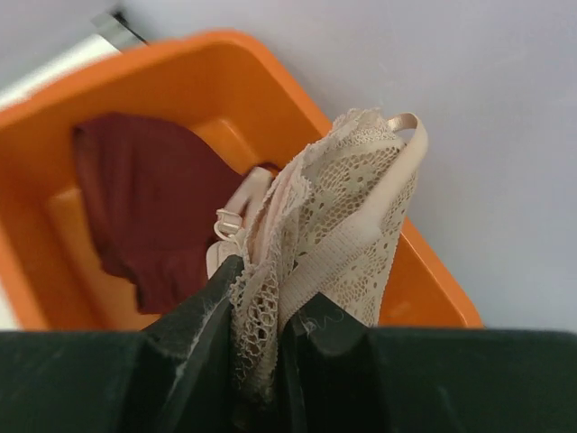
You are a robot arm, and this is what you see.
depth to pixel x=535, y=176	12 inches
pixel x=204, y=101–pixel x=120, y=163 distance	5 inches
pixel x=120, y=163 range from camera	14 inches
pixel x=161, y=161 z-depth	14 inches
